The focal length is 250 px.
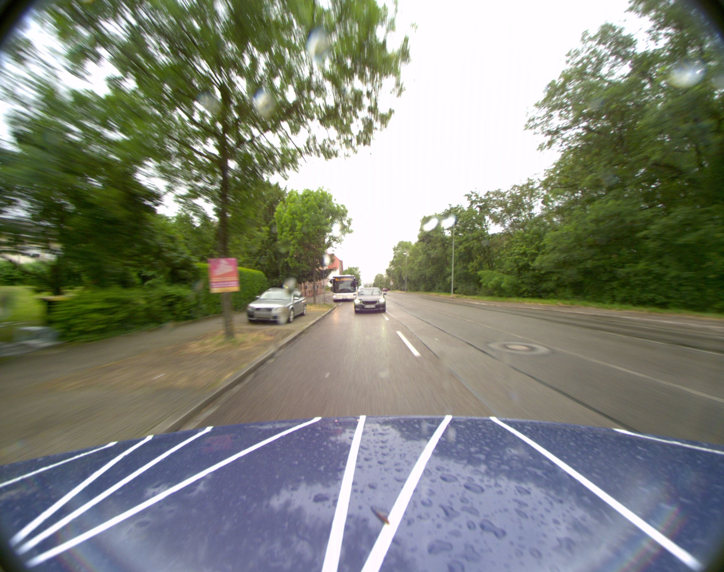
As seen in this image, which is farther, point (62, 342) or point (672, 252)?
point (672, 252)

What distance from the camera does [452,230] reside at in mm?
37100

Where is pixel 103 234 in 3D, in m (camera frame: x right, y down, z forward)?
(-6.55, -1.37, 6.41)

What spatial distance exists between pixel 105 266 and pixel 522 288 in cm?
2944

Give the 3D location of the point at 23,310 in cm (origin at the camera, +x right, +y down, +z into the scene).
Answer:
(-1507, 95, 1126)

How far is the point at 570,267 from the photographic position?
19688mm

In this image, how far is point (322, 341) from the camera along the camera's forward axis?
7972 millimetres

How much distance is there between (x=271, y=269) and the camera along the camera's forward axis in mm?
20352

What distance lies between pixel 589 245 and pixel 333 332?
1902cm

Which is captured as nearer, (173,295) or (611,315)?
(173,295)

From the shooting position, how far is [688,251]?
13.1 m

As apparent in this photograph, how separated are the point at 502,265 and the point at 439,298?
9.04m

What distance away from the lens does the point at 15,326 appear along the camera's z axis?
8.06 metres

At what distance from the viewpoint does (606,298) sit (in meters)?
18.2

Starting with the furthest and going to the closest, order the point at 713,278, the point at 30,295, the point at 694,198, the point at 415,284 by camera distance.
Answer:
the point at 415,284
the point at 694,198
the point at 713,278
the point at 30,295

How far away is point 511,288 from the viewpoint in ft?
82.0

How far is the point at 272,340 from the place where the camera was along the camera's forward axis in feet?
25.9

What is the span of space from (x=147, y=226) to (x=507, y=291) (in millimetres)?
27024

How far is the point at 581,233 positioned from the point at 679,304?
20.7 ft

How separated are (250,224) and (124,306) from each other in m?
4.35

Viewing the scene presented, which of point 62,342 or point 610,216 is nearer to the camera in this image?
point 62,342

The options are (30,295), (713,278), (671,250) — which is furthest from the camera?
(671,250)

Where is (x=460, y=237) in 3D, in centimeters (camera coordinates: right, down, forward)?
(1289, -681, 3387)
